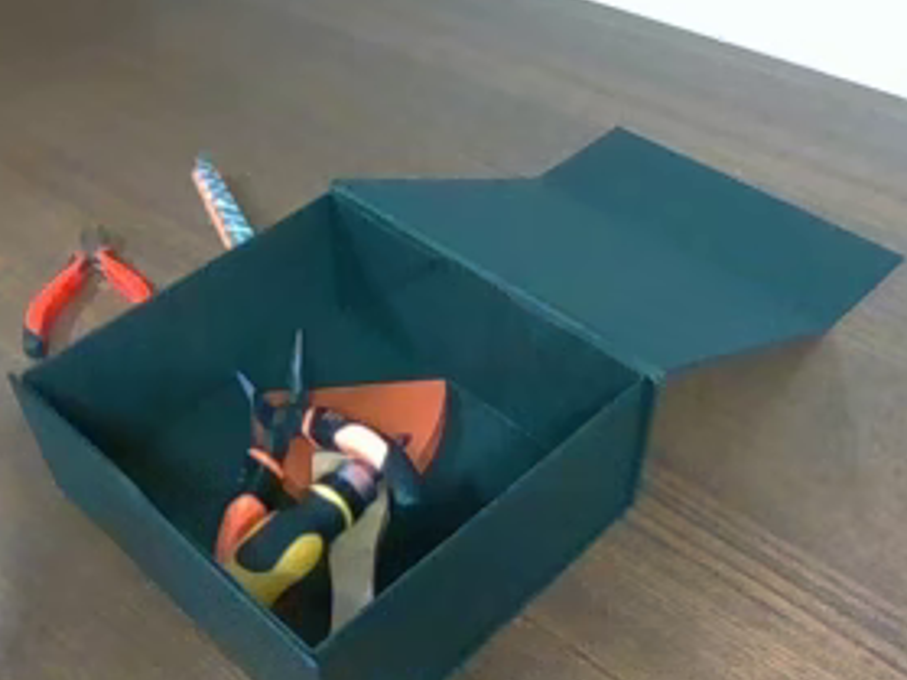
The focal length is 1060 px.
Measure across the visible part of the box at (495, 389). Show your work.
True span ≈ 21.4 cm
Edges: (321, 199), (613, 518)
Span in pixels = √((613 − 321)² + (518 − 199)²) = 432 px
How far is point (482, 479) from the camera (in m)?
0.50
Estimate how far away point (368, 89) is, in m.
0.75
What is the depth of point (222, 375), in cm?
53.1
